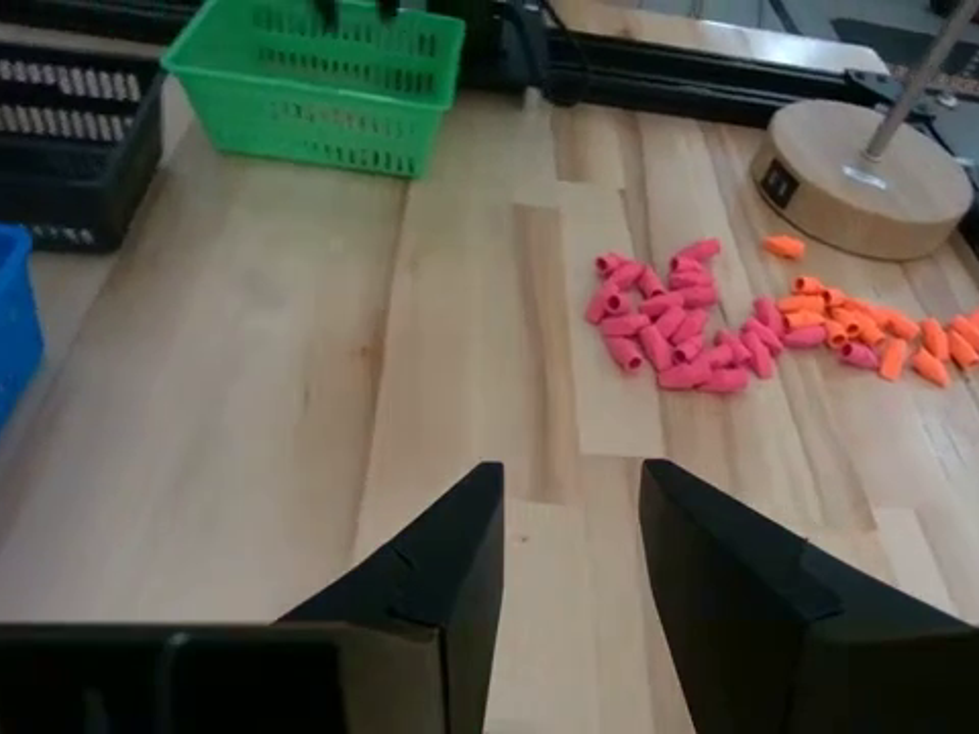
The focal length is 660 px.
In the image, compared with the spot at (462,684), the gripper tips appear higher.
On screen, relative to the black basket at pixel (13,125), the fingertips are lower.
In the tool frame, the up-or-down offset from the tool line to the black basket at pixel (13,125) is 5.6 cm up.
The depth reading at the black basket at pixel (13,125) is 36.1 cm.
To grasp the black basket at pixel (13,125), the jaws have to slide left.
